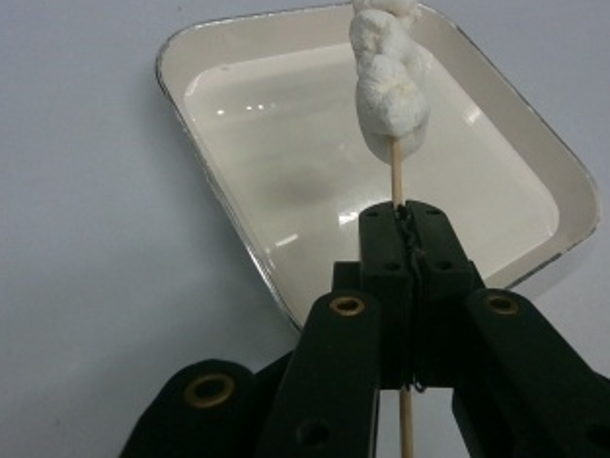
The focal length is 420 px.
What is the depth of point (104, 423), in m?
0.112
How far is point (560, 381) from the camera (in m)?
0.054
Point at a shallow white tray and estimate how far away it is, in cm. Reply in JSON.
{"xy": [256, 73], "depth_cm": 18.8}
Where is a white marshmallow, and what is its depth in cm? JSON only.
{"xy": [390, 102], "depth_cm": 9.4}
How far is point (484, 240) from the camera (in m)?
0.175
